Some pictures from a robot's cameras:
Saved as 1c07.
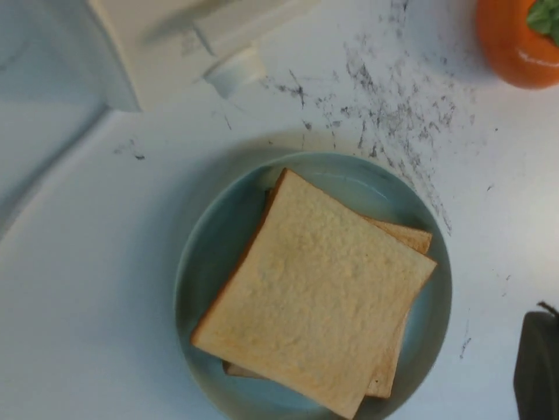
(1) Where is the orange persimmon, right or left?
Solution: right
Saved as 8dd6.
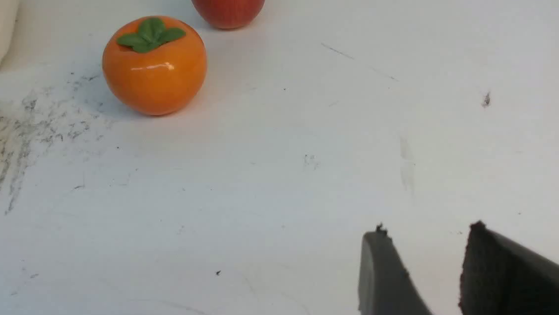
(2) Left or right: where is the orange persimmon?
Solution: left
